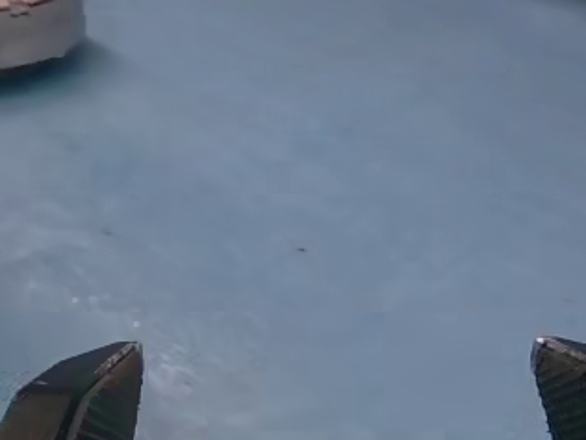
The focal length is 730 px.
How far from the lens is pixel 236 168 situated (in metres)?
0.322

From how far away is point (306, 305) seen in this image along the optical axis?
0.806 feet

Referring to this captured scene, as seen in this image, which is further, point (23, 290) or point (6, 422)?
point (23, 290)

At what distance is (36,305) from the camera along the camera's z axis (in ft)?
0.764

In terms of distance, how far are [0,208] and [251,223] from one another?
97mm

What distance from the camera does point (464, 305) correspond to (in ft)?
0.826

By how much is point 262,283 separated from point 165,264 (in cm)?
3.5

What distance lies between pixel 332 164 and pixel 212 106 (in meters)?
0.077

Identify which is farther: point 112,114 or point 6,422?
point 112,114

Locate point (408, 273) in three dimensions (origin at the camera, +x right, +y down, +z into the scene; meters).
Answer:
(0.042, 0.020, 0.265)

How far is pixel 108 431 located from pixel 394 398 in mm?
143

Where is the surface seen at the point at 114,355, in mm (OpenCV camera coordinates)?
(-23, 18, 94)

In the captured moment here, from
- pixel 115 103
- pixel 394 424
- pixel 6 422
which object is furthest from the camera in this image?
pixel 115 103

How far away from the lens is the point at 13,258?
0.252 m

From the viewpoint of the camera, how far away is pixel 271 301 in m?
0.246

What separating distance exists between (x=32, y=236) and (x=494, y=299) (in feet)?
0.547

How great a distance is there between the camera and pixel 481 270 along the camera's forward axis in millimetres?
270

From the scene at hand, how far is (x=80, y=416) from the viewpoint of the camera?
74 millimetres

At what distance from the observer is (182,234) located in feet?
0.900

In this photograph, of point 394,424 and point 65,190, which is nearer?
point 394,424

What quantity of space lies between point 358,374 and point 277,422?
32 millimetres

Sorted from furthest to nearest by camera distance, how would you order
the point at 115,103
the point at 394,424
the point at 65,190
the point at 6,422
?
the point at 115,103 → the point at 65,190 → the point at 394,424 → the point at 6,422

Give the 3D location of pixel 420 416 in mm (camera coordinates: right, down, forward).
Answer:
(36, 56, 208)
